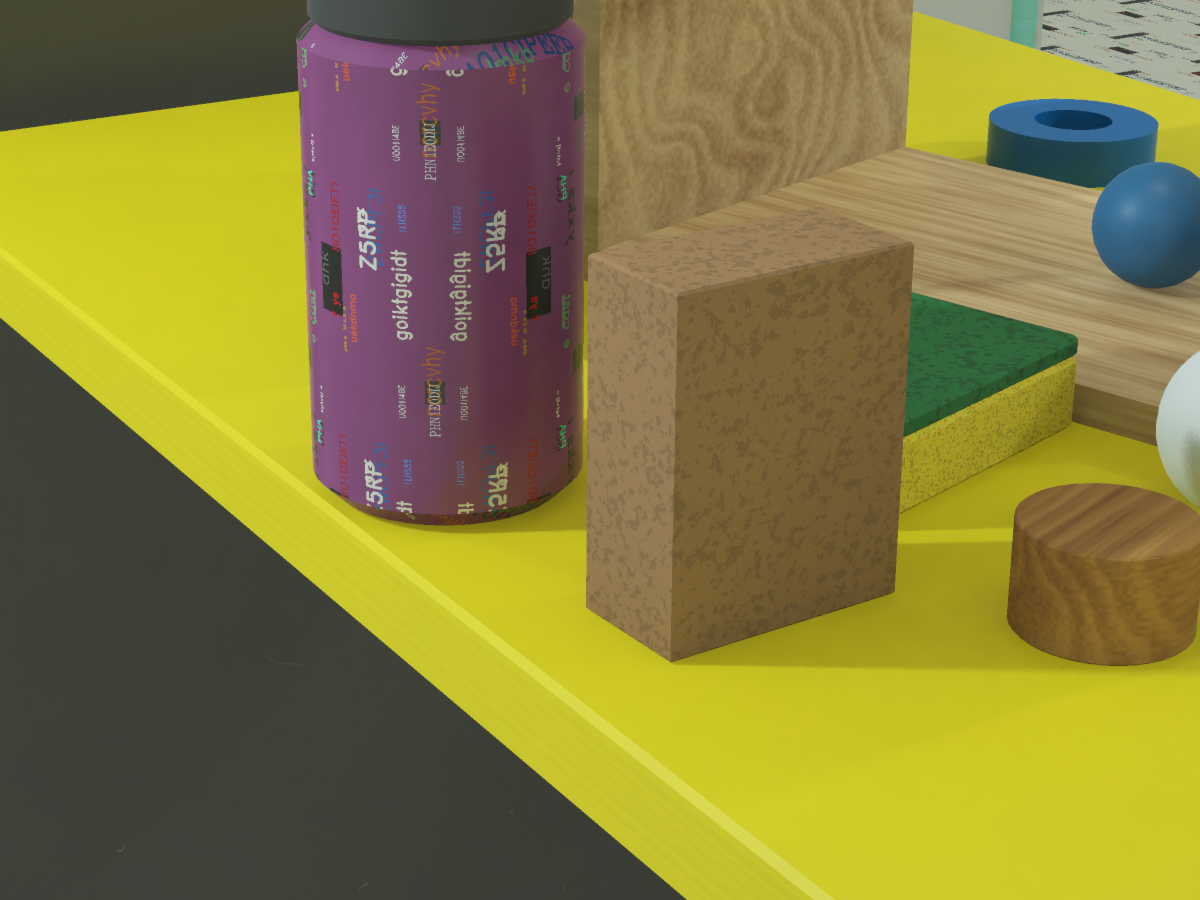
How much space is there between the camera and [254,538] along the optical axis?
1281 mm

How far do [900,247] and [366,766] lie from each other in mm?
780

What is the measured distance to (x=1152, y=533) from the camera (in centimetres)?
64.6

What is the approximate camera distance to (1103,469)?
30.02 inches

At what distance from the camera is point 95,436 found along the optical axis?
1.22 meters

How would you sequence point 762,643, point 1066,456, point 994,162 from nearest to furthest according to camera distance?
point 762,643, point 1066,456, point 994,162

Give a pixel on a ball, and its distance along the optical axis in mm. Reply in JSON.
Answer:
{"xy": [1150, 225], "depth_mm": 853}

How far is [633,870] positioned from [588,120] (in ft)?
2.27

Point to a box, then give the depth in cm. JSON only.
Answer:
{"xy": [744, 427], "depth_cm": 63.1}

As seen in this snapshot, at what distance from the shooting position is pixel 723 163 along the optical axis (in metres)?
0.95

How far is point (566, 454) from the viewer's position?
0.73m

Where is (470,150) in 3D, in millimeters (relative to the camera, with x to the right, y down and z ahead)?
(-34, -79, 675)

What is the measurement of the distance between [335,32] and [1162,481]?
27.5 cm

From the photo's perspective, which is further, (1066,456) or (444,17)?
(1066,456)

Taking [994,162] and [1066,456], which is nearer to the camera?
[1066,456]

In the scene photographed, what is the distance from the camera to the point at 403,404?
702 mm

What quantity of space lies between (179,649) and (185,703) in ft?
0.10

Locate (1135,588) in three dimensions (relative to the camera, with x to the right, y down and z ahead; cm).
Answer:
(13.3, 3.4, 63.5)

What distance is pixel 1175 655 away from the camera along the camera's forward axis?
25.56 inches
